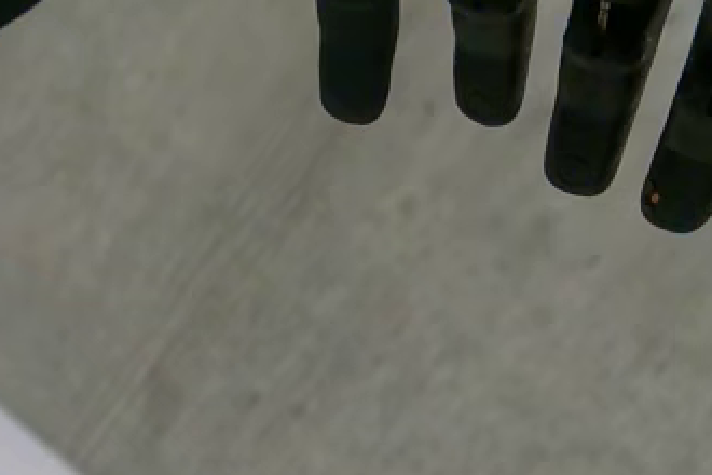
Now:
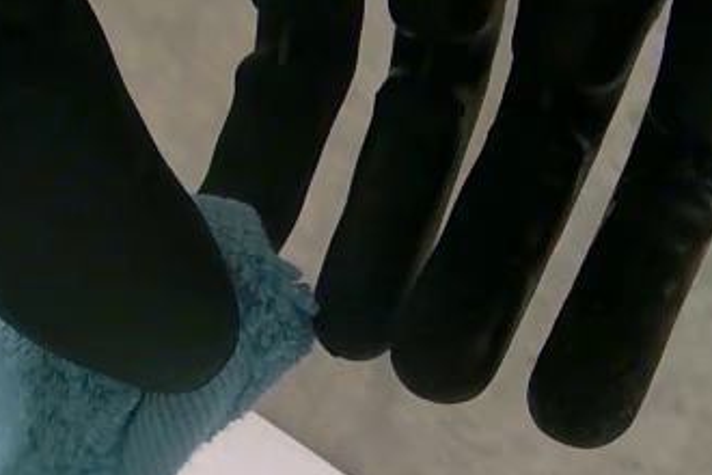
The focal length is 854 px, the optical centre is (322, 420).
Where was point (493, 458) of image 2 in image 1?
out of view
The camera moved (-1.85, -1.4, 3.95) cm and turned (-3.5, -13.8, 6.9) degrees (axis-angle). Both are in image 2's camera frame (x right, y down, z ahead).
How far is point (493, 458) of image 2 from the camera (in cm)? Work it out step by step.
Same point in image 1: out of view, so can't triangulate
Depth by eye ≈ 68.2 cm
